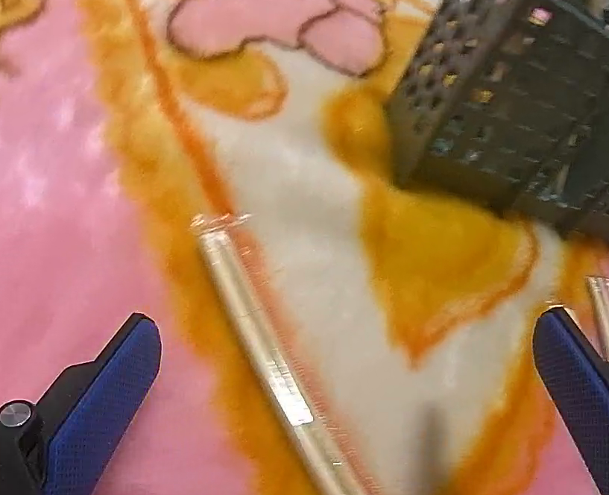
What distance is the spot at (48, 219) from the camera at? 135 mm
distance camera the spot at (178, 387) 123 mm
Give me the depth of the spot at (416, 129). 195 mm
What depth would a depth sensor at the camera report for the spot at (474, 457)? 139 mm
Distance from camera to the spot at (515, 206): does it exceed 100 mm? yes
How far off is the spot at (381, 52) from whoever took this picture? 267 mm
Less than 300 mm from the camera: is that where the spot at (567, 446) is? yes
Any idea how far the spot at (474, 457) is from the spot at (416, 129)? 138 mm
